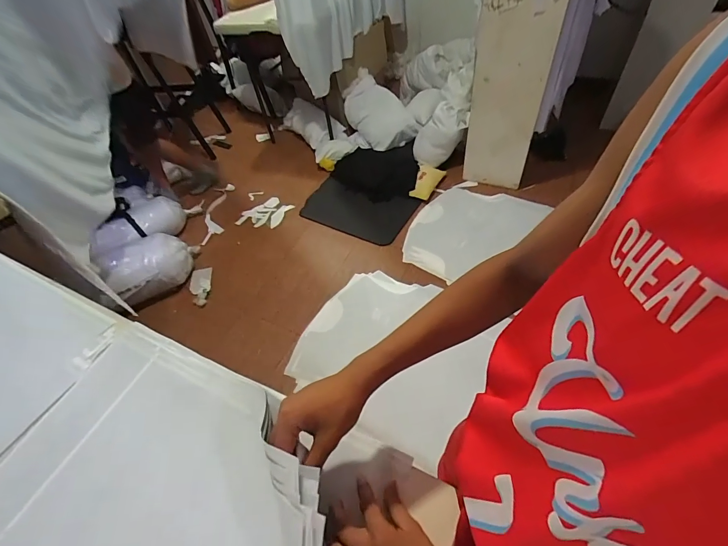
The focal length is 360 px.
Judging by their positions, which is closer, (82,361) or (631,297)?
(631,297)

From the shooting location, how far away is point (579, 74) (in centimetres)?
201.5

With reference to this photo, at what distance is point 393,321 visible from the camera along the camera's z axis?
60.04 inches

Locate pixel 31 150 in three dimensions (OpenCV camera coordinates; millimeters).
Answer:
(-1035, -382, 1123)

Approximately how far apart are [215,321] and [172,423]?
3.871 feet

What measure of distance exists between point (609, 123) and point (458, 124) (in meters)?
0.847

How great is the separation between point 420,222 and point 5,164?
61.86 inches

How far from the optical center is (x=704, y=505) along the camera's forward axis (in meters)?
0.153

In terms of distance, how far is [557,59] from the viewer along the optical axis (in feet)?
4.742

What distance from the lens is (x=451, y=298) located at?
0.413m

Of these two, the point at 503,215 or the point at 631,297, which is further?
the point at 503,215

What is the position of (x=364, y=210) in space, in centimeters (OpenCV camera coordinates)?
(0.4, -33.7, 193.3)

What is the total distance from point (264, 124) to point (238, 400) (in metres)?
2.522

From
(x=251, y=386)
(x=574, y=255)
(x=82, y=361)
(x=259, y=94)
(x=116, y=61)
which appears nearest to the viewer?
(x=574, y=255)

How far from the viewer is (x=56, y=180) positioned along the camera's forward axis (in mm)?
1191

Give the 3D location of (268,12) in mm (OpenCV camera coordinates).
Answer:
(-413, -1131, 1569)

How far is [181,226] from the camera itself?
202.7 centimetres

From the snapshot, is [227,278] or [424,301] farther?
[227,278]

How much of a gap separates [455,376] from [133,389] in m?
0.614

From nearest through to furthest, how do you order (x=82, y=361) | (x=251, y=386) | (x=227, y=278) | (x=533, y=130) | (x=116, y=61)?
(x=251, y=386)
(x=82, y=361)
(x=116, y=61)
(x=533, y=130)
(x=227, y=278)

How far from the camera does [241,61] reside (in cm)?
227.7

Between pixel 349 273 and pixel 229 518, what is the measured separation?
1.296 metres

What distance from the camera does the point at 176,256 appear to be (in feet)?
5.471
